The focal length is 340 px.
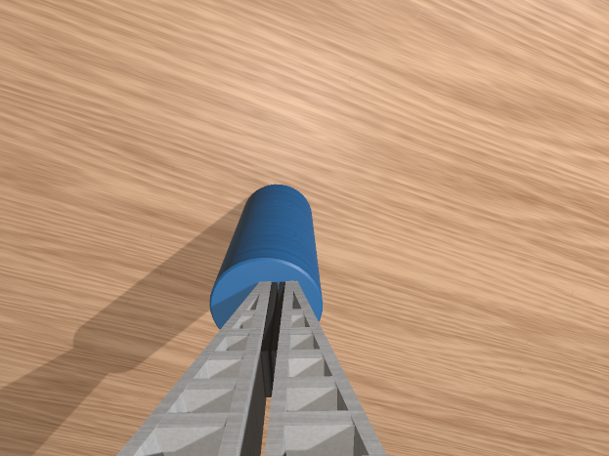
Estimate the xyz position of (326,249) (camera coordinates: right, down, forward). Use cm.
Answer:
(1.3, 1.3, 20.4)

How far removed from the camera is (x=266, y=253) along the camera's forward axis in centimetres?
11.4

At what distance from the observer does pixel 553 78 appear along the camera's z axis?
6.66 inches

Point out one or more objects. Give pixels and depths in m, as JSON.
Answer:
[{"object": "cylinder", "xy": [269, 251], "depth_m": 0.115}]

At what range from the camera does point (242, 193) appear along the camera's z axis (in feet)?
0.62

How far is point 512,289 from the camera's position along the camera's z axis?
219mm

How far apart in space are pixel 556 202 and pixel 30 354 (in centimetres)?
34.5

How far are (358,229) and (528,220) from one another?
0.324 feet

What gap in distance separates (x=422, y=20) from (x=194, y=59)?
10.8cm

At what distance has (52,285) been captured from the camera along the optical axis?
0.688ft

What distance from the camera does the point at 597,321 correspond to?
232 millimetres

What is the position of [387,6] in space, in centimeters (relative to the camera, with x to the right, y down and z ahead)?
(3.8, -10.1, 15.5)

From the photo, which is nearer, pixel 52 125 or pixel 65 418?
pixel 52 125

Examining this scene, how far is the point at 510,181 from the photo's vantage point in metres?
0.19

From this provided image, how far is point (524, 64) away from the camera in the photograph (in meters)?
0.17

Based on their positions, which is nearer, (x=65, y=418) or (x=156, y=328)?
(x=156, y=328)

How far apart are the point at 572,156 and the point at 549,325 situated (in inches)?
4.56
